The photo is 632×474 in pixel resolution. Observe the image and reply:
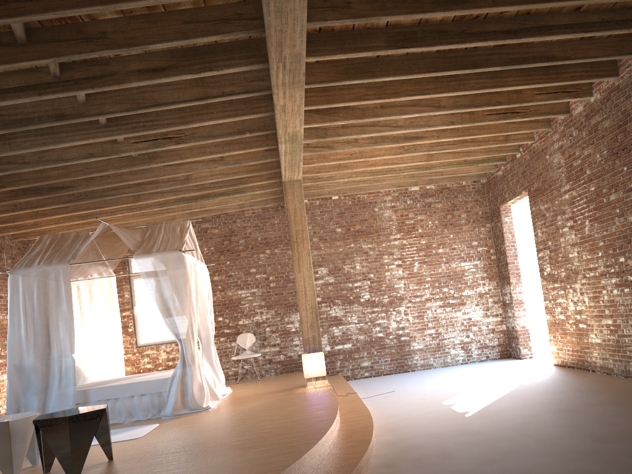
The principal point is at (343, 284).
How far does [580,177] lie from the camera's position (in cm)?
765

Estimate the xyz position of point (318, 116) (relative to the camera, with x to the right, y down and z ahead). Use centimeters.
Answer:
(-31, -209, 680)

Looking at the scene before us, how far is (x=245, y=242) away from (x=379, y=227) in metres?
2.70

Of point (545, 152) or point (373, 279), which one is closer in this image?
point (545, 152)

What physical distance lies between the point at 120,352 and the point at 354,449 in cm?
557

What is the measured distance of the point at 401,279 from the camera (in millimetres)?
10968

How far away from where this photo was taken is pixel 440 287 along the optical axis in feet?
36.2

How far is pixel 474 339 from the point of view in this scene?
433 inches

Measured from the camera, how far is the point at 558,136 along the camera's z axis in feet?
26.6

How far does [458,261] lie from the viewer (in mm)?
11097

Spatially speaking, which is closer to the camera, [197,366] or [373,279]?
[197,366]

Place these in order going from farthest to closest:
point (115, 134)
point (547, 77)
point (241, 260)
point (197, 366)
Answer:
1. point (241, 260)
2. point (197, 366)
3. point (547, 77)
4. point (115, 134)

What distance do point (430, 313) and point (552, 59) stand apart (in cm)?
596

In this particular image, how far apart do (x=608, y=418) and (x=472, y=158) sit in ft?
18.0

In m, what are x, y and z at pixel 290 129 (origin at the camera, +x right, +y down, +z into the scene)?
(-0.60, -1.73, 6.07)

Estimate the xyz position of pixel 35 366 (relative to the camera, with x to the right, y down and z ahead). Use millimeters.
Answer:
(-3875, 1045, 6866)

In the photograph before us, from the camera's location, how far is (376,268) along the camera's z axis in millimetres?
10943

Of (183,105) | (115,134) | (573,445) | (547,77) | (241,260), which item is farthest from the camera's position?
(241,260)

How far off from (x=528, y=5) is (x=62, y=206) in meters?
6.96

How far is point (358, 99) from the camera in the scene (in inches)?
246

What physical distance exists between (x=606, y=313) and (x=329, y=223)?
548 centimetres

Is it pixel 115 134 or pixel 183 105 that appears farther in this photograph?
pixel 115 134

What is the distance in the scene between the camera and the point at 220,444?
4825 mm
